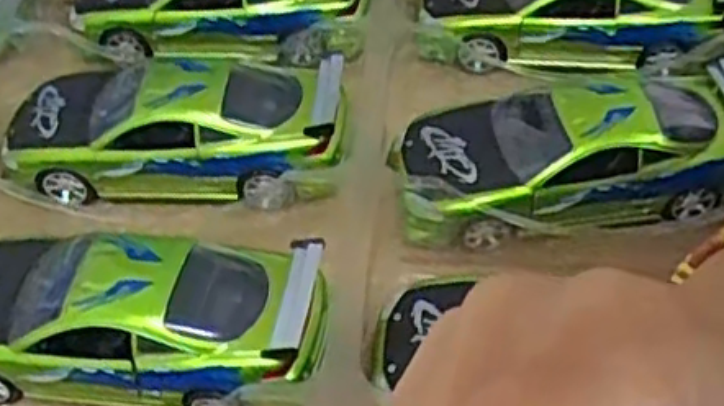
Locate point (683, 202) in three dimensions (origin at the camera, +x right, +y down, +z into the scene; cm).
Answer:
(11.7, 0.0, 34.3)

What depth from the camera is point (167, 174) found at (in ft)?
1.148

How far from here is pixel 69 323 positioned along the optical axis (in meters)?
0.284

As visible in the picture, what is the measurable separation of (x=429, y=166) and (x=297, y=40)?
0.322ft

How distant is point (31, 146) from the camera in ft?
1.156

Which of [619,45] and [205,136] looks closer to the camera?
[205,136]

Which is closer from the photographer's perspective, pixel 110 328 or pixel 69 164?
pixel 110 328

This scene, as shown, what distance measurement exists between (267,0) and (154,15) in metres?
0.049

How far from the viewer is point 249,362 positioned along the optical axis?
10.90 inches

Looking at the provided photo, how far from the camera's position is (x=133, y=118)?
34.4cm

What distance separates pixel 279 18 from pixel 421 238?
122 mm

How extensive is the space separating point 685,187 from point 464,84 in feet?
0.351

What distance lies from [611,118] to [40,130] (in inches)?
8.16

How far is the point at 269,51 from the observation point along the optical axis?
404 mm

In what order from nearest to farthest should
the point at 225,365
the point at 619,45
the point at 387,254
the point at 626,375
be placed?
the point at 626,375, the point at 225,365, the point at 387,254, the point at 619,45

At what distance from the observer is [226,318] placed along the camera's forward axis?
0.298 metres

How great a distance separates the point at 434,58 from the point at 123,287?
17.3 centimetres

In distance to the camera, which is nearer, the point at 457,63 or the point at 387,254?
the point at 387,254

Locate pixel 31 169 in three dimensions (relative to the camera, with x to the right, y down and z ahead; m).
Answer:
(-0.121, -0.012, 0.354)

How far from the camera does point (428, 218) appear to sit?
0.330 metres

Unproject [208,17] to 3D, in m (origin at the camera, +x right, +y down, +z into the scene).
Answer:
(-0.064, -0.077, 0.399)

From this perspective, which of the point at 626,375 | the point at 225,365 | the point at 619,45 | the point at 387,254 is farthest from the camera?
the point at 619,45

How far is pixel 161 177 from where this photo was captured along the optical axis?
0.353 m
